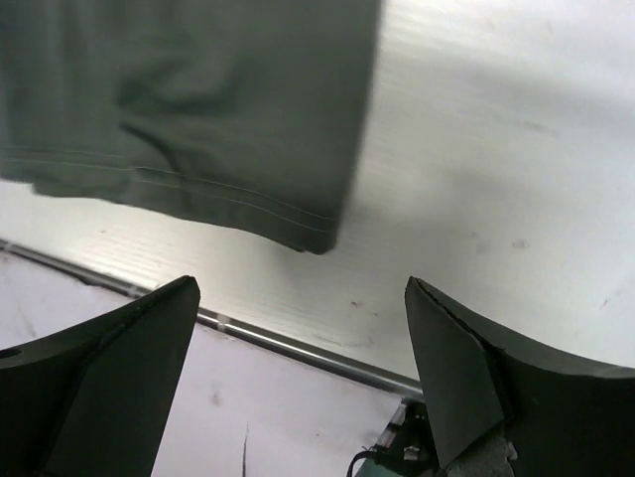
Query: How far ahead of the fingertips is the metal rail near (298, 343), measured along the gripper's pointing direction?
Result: About 0.9 inches, forward only.
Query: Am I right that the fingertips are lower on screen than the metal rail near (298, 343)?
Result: No.
